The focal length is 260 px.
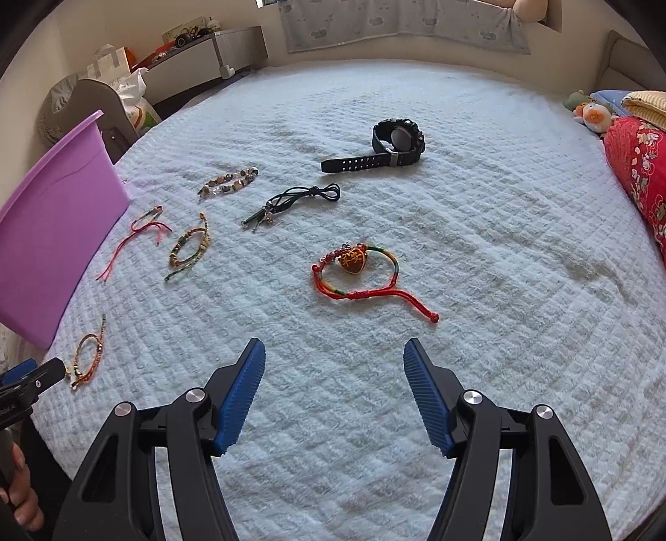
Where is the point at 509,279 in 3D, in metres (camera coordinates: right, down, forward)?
(0.148, 0.006, 0.185)

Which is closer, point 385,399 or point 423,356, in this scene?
point 423,356

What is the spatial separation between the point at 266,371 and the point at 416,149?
0.942 ft

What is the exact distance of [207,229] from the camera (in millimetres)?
261

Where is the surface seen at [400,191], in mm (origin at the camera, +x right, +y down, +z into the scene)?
(70, -83, 258)

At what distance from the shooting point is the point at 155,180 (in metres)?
0.38

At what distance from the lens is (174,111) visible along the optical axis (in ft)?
2.83

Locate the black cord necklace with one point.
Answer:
(290, 202)

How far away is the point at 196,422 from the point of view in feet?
0.20

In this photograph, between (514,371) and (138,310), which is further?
(138,310)

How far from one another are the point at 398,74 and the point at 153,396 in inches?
36.93

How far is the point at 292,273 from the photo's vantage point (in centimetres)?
21.3

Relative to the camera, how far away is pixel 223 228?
0.847ft

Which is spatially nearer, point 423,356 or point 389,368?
point 423,356

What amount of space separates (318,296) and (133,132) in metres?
1.03

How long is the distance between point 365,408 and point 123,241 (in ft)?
1.19

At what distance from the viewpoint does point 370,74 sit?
25.76 inches

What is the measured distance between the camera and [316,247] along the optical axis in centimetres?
22.7
